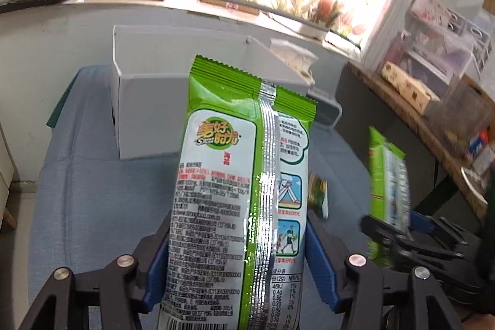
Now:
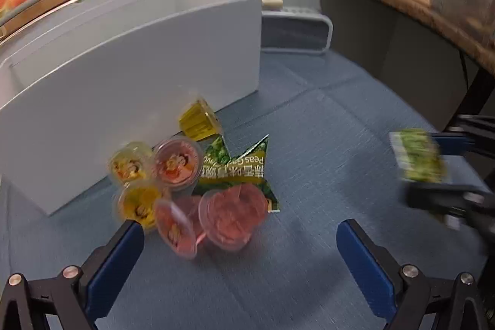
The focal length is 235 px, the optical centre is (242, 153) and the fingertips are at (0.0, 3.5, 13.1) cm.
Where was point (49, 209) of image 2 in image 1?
[123, 154]
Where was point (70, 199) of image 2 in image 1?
[144, 155]
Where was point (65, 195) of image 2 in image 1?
[143, 151]
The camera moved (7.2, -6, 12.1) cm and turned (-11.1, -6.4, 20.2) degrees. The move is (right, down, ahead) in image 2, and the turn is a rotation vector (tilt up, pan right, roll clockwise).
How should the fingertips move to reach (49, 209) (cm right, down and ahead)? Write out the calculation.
Match in image 1: (123, 154)
Lens distortion: too large to triangulate
Estimated depth: about 16.9 cm
Right of the camera: about -19.2 cm
Down from the camera: about 5.5 cm
From the fingertips = (right, down, depth) - fingertips = (-19.2, 5.5, 16.9) - (0.0, 3.5, 13.1) = (-19.2, 2.0, 3.8) cm
Would the fingertips close on that exact spot? no
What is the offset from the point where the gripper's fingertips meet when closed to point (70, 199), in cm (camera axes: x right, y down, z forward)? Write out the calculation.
Match in image 1: (144, 155)
Lens distortion: too large to triangulate
Estimated depth: about 18.3 cm
Right of the camera: about -17.0 cm
Down from the camera: about 4.5 cm
From the fingertips = (right, down, depth) - fingertips = (-17.0, 4.5, 18.3) - (0.0, 3.5, 13.1) = (-17.0, 1.0, 5.2) cm
Would the fingertips close on that exact spot? no
